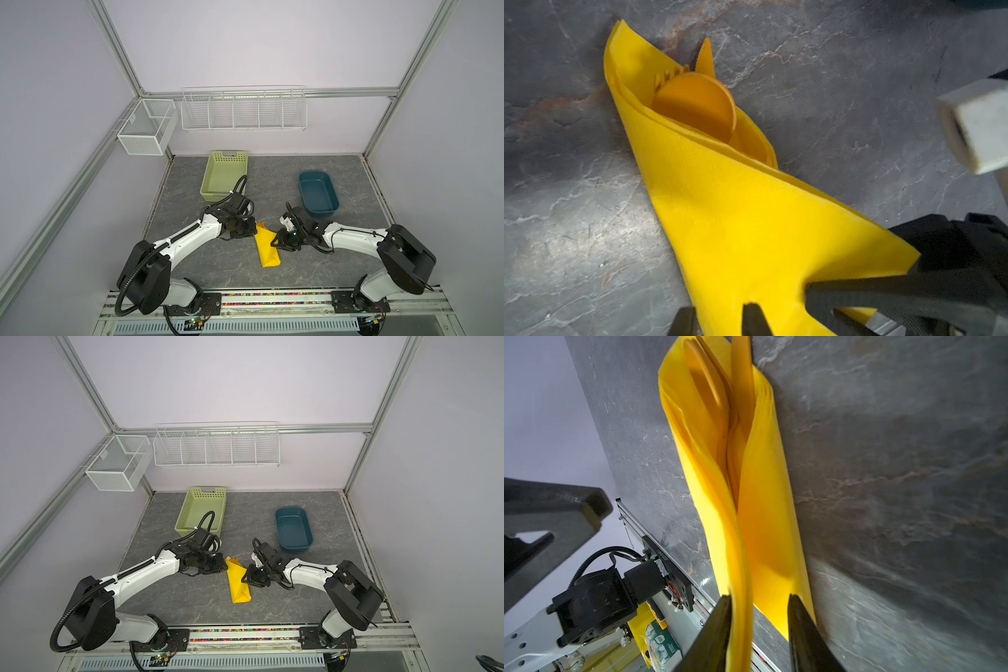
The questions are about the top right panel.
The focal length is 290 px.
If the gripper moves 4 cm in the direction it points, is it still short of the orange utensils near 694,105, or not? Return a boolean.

True

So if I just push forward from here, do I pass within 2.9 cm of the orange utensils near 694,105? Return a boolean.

False

